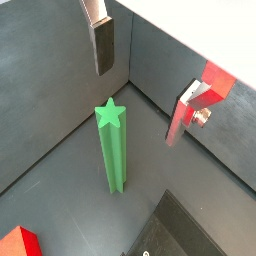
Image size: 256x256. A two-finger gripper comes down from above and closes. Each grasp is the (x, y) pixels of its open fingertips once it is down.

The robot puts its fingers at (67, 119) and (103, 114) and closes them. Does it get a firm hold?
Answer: No

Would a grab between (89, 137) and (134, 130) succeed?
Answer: Yes

